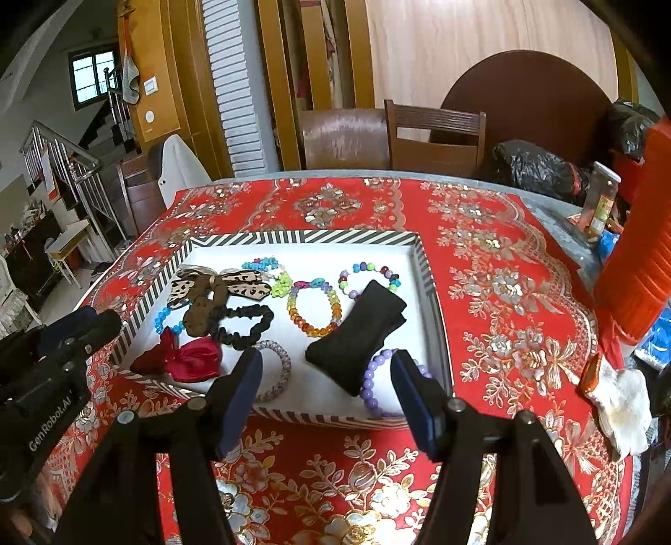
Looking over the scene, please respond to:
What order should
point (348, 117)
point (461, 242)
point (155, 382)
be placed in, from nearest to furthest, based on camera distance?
point (155, 382), point (461, 242), point (348, 117)

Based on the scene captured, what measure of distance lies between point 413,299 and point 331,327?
0.096m

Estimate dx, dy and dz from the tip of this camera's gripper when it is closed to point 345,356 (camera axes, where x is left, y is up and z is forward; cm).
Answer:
(-1.6, -2.0, 7.3)

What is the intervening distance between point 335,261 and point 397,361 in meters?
0.230

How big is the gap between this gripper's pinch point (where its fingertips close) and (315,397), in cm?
9.2

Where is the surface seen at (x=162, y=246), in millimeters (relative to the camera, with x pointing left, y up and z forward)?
(315, 79, 426)

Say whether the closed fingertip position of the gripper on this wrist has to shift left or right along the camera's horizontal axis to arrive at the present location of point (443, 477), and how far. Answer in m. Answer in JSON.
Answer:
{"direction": "right", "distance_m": 0.028}

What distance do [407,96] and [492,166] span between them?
0.493 metres

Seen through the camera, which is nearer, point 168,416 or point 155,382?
point 168,416

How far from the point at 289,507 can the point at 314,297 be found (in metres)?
0.213

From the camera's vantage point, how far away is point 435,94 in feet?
2.581

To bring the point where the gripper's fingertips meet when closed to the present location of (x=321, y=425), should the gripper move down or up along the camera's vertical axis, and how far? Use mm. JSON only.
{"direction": "down", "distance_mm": 73}

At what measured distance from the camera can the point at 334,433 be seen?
0.180m

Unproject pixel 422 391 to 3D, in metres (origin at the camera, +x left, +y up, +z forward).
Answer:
(-0.036, -0.038, 0.082)

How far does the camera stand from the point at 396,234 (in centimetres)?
30.6

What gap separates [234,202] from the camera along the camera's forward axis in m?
0.520

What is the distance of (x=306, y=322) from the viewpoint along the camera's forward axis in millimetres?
259

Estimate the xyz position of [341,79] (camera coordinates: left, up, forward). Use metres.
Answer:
(-0.073, 0.883, 0.827)

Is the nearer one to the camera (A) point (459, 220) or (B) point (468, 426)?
(B) point (468, 426)

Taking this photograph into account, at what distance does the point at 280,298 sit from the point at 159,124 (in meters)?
1.255

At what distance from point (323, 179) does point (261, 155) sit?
72.7 centimetres

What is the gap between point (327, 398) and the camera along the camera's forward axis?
200 mm

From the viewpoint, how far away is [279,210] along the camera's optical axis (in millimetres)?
458

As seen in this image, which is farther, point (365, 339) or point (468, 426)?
point (365, 339)

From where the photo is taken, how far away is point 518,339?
21.3 cm

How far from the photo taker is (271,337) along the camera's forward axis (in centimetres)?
25.1

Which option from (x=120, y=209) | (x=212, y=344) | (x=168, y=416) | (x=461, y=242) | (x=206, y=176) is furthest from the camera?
(x=120, y=209)
